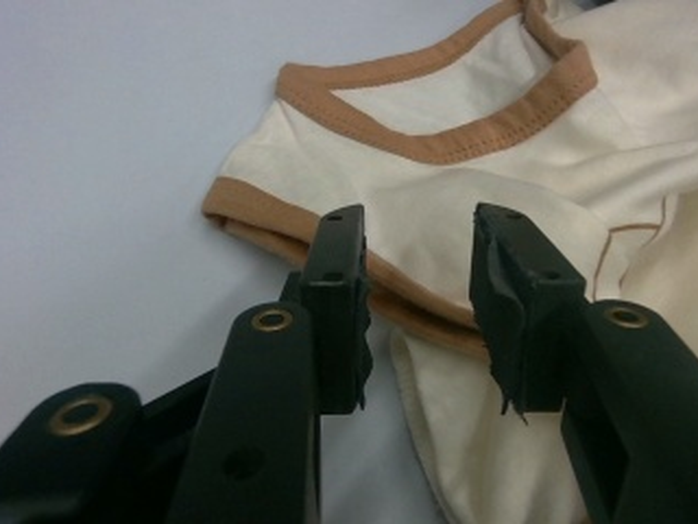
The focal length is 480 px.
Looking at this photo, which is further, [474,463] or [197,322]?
[197,322]

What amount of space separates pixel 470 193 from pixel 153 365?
0.332 ft

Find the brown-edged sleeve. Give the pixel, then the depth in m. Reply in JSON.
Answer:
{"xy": [254, 212], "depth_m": 0.136}

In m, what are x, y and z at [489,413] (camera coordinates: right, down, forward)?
(0.033, 0.036, 0.110)

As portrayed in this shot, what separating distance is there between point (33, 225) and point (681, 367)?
154 millimetres

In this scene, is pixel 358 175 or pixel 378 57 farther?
pixel 378 57

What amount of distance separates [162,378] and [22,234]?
5.7 centimetres

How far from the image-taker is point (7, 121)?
0.490 ft

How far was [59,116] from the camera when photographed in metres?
0.15

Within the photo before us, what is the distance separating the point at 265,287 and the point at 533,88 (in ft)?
0.40

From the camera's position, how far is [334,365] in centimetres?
8.0

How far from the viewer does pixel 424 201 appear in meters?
0.14

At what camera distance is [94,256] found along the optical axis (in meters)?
0.14

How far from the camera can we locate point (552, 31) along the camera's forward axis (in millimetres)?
182

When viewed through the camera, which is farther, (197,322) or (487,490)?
(197,322)

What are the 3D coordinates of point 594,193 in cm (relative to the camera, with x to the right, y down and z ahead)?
(8.6, -2.4, 15.9)

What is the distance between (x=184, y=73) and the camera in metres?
0.17

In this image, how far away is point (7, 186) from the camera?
0.14 meters
